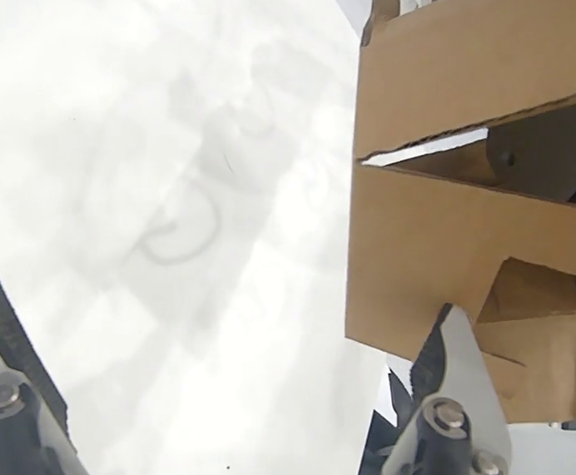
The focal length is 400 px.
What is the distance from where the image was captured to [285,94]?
0.454 metres

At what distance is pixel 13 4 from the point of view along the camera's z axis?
256 millimetres

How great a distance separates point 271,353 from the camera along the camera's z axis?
1.160ft

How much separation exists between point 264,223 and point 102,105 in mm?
171

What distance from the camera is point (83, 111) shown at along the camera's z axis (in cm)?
27.5

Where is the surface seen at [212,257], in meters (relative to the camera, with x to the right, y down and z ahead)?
(-0.063, 0.016, 0.329)

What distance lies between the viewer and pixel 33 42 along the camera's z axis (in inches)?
10.24

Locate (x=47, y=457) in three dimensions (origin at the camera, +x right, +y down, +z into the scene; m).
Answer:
(-0.045, 0.041, 0.065)

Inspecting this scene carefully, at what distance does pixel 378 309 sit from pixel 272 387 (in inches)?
9.19

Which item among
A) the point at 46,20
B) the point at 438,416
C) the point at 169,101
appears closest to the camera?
the point at 438,416

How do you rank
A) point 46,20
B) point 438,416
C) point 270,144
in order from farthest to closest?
point 270,144 > point 46,20 > point 438,416

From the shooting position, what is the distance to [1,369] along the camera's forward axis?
0.074 m

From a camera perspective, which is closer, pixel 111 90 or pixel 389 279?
pixel 389 279

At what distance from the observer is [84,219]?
0.840ft

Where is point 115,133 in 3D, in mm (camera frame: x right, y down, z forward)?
(-127, -77, 290)

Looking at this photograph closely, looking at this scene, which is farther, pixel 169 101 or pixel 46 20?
pixel 169 101

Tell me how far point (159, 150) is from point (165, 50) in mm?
94

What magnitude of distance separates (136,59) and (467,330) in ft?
1.035

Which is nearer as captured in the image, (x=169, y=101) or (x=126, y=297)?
(x=126, y=297)

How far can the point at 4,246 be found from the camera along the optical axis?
216 mm

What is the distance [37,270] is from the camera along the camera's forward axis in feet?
0.740

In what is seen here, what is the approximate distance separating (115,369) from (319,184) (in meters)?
0.302

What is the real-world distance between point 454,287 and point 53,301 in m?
0.221
